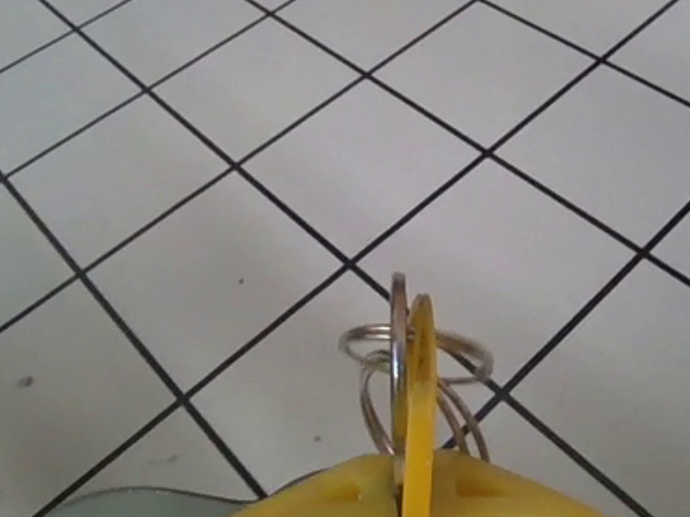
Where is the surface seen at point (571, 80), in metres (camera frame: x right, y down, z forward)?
(0.133, -0.104, 0.417)

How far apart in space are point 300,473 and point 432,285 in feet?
0.346

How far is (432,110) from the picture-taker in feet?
1.379

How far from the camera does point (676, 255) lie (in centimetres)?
33.7

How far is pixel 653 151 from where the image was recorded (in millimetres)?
376

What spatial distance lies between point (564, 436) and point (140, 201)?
0.837 ft

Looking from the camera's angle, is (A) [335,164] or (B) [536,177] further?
(A) [335,164]

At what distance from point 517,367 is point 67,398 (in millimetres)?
204

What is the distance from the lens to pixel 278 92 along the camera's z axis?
1.480ft

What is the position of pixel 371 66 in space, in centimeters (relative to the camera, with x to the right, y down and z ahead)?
(1.6, -12.0, 45.2)

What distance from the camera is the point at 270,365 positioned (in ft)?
1.112

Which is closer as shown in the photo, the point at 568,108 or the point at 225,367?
the point at 225,367

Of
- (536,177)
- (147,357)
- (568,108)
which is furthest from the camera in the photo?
(568,108)

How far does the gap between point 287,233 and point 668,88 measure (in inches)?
9.02

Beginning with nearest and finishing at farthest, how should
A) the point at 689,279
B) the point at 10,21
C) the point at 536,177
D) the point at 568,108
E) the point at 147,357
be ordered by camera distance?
the point at 689,279 → the point at 147,357 → the point at 536,177 → the point at 568,108 → the point at 10,21

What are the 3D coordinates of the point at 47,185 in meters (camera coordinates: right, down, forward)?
(-0.171, -0.043, 0.433)

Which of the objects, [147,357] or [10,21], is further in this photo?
[10,21]

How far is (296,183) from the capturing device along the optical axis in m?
0.403

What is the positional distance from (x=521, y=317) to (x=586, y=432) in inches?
2.35

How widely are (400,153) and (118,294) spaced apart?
0.543ft

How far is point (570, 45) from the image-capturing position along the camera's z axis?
0.434m

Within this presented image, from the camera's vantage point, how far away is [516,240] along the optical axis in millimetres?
357

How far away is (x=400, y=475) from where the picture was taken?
3.25 inches
